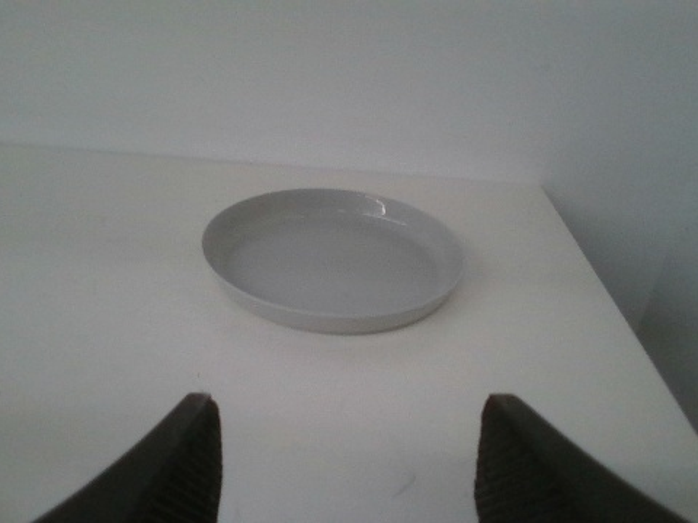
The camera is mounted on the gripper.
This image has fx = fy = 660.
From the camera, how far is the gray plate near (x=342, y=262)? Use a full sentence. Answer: From the lens, the gray plate near (x=342, y=262) is about 0.488 m away.
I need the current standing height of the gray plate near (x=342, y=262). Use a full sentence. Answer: In this pose, the height of the gray plate near (x=342, y=262) is 0.017 m.
